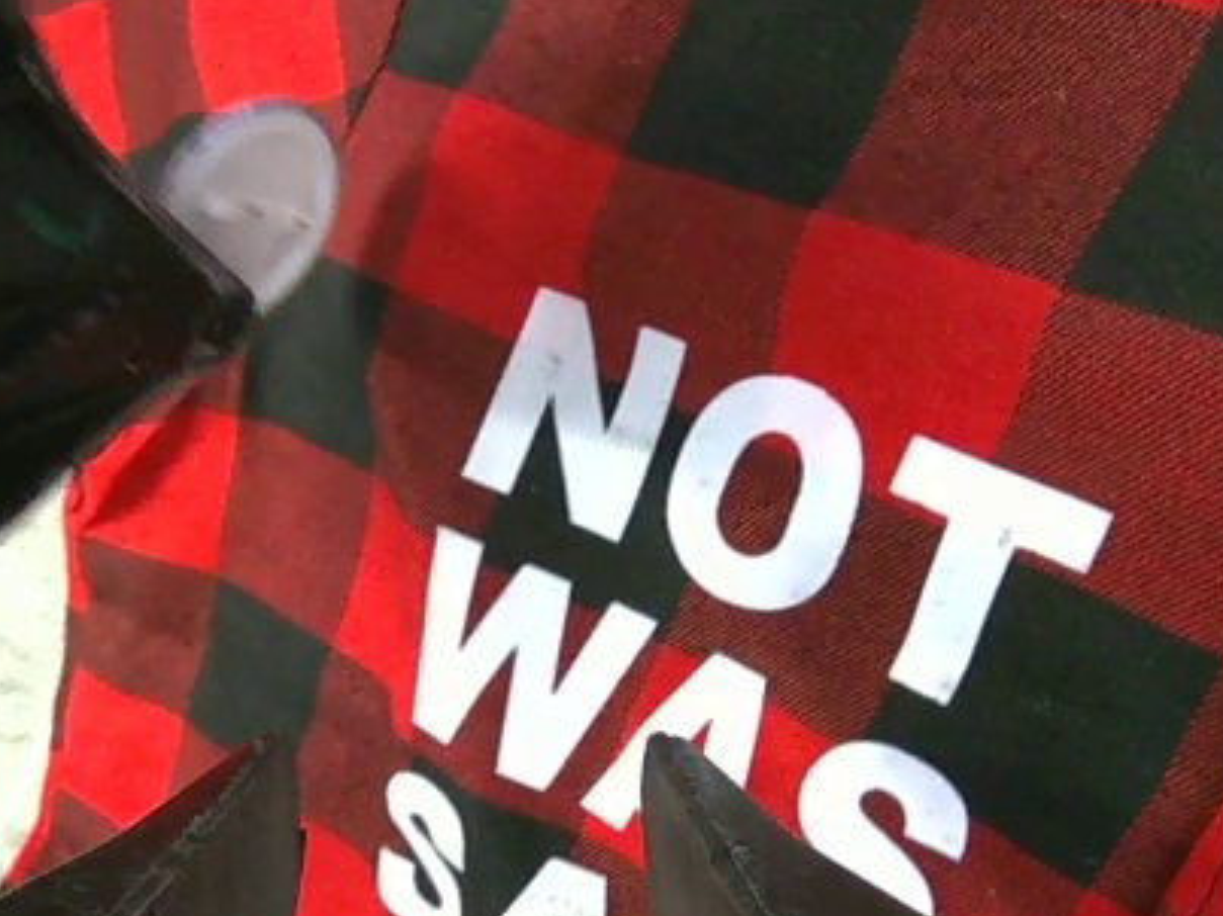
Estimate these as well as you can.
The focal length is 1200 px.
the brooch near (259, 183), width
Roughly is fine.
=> I'd say 1 in.
